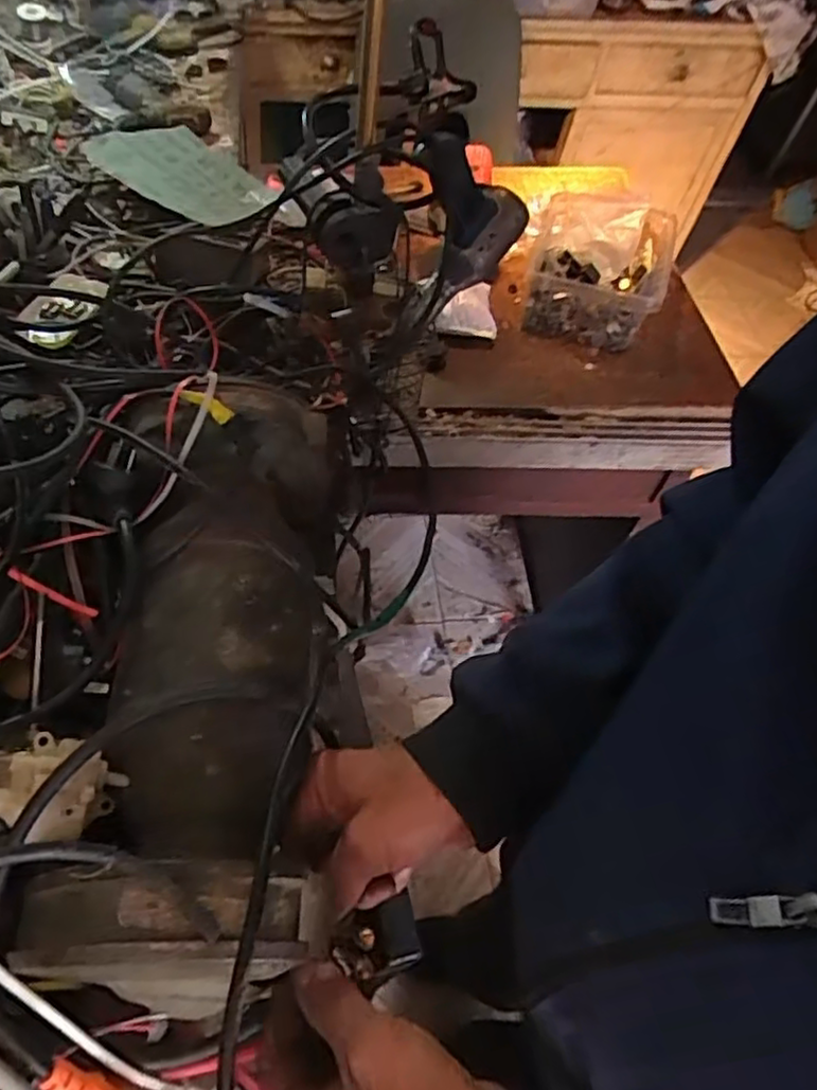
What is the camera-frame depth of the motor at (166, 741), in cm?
43.4
